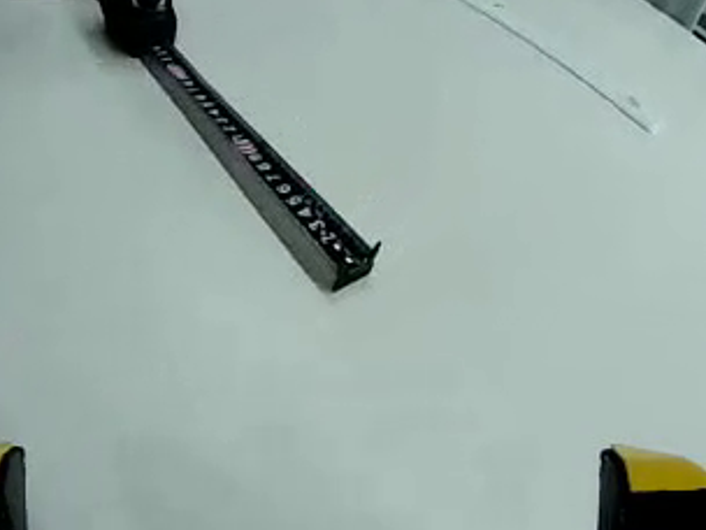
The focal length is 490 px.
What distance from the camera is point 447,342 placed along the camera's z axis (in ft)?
0.777

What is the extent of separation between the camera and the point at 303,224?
24.1 centimetres

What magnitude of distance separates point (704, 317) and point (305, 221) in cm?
28.4

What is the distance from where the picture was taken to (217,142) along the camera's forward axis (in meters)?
0.277

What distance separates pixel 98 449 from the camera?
17.1 cm

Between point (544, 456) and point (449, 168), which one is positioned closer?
point (544, 456)

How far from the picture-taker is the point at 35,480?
0.155 m

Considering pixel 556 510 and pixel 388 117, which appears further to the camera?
pixel 388 117

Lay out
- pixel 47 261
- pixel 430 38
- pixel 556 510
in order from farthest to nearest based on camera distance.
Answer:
pixel 430 38 > pixel 47 261 > pixel 556 510

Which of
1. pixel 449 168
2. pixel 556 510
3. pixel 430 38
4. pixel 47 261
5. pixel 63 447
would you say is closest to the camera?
pixel 63 447

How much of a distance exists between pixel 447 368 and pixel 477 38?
364mm

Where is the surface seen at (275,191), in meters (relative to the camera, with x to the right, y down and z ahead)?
(-0.040, -0.038, 0.251)

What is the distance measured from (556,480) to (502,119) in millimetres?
269

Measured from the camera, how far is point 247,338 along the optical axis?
0.713 ft

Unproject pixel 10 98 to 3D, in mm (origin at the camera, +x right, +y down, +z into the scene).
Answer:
(-247, -118, 281)

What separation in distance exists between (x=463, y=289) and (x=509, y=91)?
0.226 m

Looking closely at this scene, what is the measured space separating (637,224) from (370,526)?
283mm

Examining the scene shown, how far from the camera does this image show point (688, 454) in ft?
0.720

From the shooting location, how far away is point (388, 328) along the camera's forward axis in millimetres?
235

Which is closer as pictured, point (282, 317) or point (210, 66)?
point (282, 317)

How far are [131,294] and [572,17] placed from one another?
2.132 feet

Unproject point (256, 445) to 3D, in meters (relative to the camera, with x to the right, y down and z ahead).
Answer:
(-0.038, 0.074, 0.189)

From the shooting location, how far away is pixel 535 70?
17.16 inches
